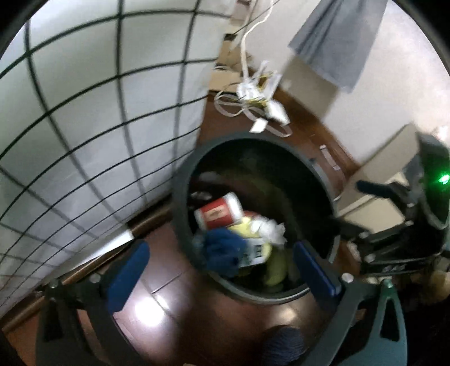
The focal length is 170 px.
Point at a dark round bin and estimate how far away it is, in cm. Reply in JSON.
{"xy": [180, 197], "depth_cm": 18.0}
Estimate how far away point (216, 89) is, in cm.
67.0
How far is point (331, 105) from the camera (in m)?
0.60
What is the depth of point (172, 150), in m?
0.17
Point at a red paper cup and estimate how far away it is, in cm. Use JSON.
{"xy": [219, 212], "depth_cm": 32.2}
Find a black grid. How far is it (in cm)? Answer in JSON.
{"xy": [84, 127], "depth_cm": 7.4}
